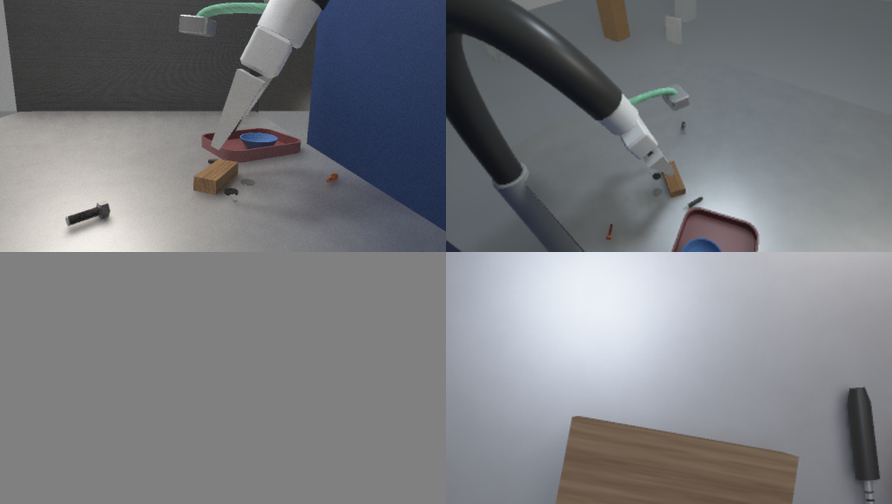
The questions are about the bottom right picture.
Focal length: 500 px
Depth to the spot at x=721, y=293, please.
9.4 inches

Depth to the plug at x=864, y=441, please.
9.0 inches

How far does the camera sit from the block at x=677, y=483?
8.2 inches

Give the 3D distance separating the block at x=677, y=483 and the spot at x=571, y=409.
2.4 inches

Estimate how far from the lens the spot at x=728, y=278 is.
9.4 inches

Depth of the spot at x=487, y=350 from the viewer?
9.1 inches

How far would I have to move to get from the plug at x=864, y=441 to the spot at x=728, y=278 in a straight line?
3.8 inches

